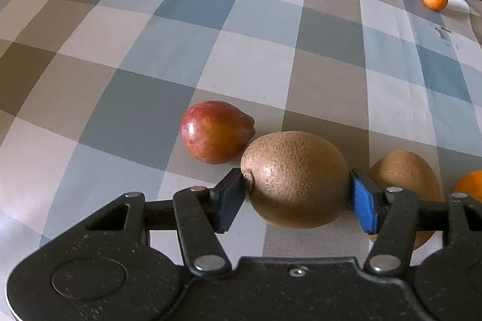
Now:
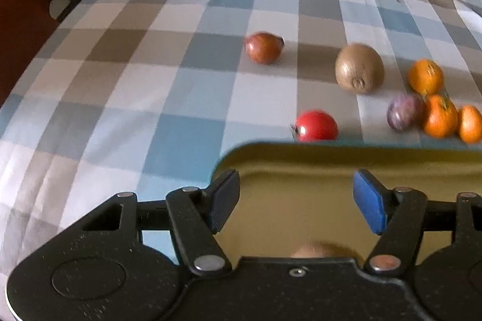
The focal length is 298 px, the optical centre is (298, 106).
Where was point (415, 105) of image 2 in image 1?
hidden
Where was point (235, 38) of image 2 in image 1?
[177, 89]
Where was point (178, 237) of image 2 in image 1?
on the gripper
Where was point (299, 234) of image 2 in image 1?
out of view
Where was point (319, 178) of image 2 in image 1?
out of view
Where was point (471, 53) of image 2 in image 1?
out of view
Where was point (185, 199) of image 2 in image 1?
on the gripper
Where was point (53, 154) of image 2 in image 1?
out of view
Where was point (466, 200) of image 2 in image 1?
on the gripper
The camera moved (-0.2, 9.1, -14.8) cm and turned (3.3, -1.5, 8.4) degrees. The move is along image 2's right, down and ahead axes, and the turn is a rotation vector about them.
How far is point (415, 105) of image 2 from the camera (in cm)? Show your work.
Match in image 1: hidden, so can't triangulate
Estimated depth ≈ 26.8 cm
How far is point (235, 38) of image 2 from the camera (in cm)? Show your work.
Match in image 1: (177, 89)
Lens distortion: too large to triangulate
Estimated depth ≈ 33.9 cm
